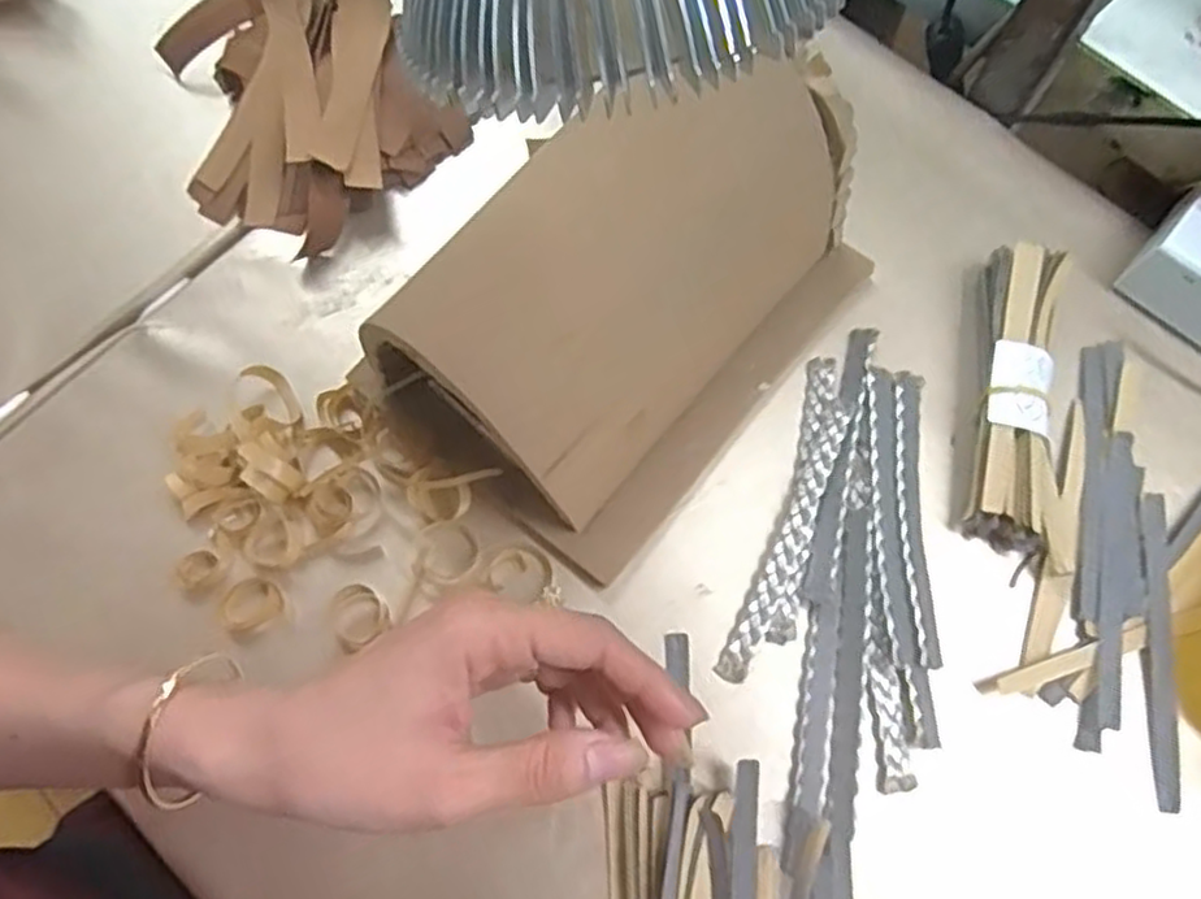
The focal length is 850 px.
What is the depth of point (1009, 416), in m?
0.376
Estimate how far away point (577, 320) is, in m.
0.305
